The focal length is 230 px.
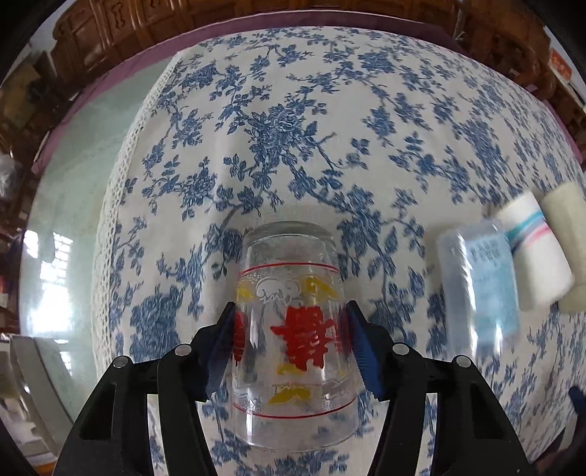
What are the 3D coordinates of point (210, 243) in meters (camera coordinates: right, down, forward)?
(-0.061, -0.004, 0.161)

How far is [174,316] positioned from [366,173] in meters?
0.187

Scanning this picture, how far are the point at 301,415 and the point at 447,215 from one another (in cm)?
17.6

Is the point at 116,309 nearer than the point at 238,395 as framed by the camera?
No

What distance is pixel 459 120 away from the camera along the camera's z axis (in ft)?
0.584

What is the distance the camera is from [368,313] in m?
0.142

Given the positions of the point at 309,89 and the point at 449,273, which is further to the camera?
the point at 309,89

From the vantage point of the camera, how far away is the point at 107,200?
18.5 cm

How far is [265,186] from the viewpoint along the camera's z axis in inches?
6.67

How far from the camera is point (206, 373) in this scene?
0.219 ft

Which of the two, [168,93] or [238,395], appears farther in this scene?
[168,93]

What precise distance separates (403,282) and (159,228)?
0.651ft

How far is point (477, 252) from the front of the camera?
9.8 cm

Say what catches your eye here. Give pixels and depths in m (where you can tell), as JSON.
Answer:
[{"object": "tablecloth", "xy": [300, 121], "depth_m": 0.184}, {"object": "glass cup", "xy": [291, 340]}]

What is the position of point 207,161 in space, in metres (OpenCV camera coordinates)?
(-0.076, -0.078, 0.180)

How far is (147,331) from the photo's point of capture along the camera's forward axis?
0.147 metres

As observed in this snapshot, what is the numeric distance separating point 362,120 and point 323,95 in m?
0.051

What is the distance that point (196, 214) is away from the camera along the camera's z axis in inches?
6.63
